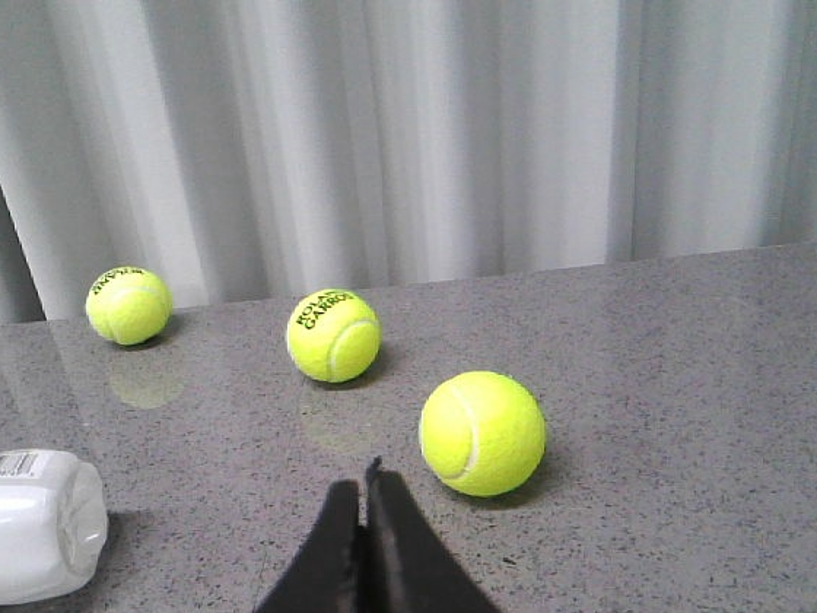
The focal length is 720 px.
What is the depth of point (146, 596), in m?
0.36
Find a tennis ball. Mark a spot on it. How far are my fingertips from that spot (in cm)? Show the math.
Where the fingertips would meet: pixel (372, 530), depth ≈ 11.7 cm
Tennis ball: pixel (480, 419), depth ≈ 36.4 cm
Forward = object depth − fingertip depth = 36.4 − 11.7 = 24.7 cm
Right of the fingertips ≈ 6.1 cm
Down from the fingertips ≈ 1.2 cm
Straight-line distance = √(forward² + right² + down²) = √(24.7² + 6.1² + 1.2²) = 25.5 cm
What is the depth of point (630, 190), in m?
0.66
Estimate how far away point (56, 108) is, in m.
0.65
